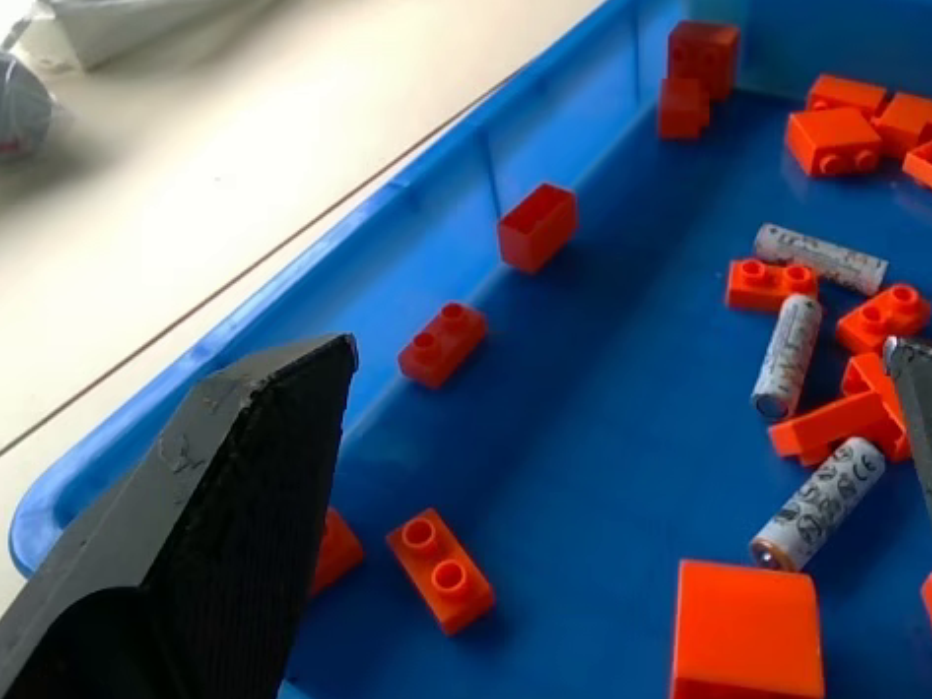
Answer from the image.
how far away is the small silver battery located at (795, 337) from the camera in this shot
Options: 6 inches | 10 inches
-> 10 inches
